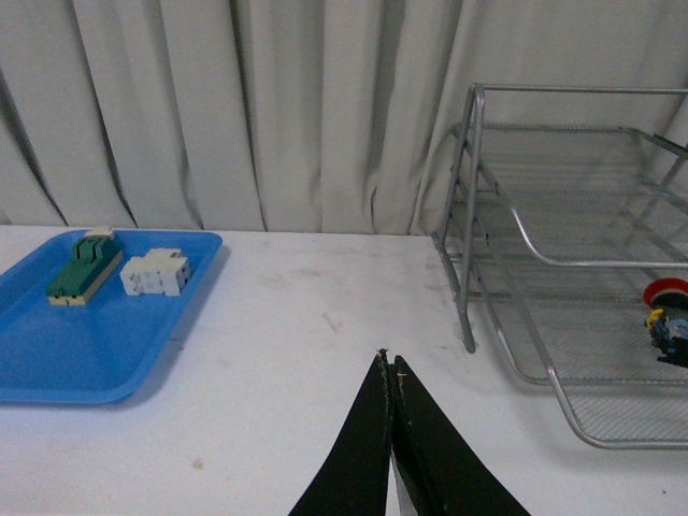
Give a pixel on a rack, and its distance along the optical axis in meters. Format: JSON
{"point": [470, 215], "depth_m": 0.49}
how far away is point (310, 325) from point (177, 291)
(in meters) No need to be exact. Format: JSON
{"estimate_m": 0.19}
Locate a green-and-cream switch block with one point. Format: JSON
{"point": [82, 270]}
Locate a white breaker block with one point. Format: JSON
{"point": [156, 272]}
